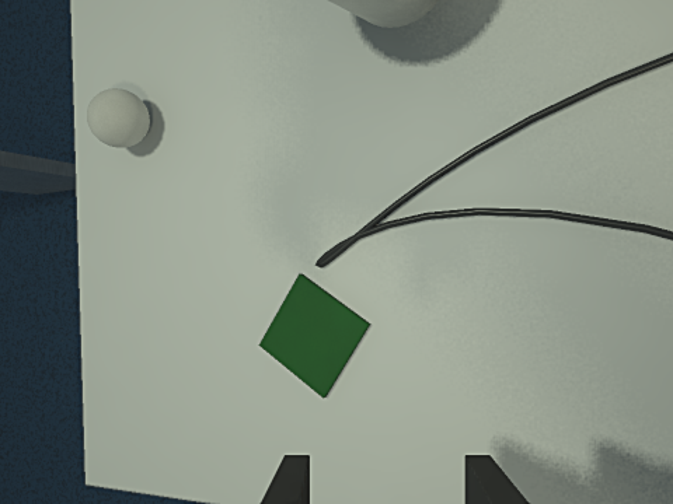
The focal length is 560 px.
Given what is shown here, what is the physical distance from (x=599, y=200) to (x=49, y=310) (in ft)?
5.836

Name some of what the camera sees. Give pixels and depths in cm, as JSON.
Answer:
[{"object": "ball", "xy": [118, 118], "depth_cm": 37.3}, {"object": "tile", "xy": [313, 335], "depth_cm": 34.3}]

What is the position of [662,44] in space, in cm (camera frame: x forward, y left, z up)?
(26.8, -15.9, 10.1)

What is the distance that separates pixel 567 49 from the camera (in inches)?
11.27

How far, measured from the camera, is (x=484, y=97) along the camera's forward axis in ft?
0.998

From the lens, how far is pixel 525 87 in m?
0.295

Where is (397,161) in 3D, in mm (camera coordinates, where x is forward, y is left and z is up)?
(325, -36, 53)

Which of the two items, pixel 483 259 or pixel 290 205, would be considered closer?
pixel 483 259

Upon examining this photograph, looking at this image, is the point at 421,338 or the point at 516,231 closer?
the point at 516,231

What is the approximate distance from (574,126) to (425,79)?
86 millimetres

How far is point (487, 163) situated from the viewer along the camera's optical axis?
0.303 metres

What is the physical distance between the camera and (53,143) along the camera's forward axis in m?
1.735

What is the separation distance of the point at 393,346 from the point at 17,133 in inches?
73.06

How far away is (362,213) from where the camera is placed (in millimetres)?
335

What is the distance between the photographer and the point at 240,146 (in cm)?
37.2

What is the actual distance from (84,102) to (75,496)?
161.0 centimetres

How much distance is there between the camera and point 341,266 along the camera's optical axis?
0.340 meters

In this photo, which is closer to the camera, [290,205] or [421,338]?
[421,338]
